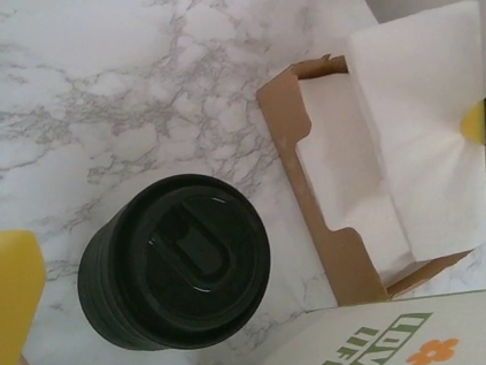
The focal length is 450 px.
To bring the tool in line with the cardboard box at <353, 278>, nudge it right.
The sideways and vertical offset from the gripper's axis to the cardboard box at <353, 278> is 6.8 centimetres right and 21.8 centimetres down.
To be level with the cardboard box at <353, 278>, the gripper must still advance 18.4 centimetres.
